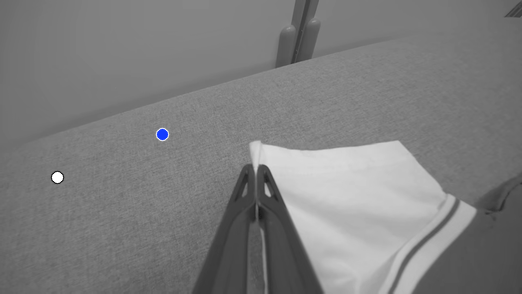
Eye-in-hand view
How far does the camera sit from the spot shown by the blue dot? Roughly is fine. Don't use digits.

Seventeen centimetres

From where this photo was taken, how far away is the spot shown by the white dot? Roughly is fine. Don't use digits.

Fifteen centimetres

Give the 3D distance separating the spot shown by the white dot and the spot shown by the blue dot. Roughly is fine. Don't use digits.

Eight centimetres

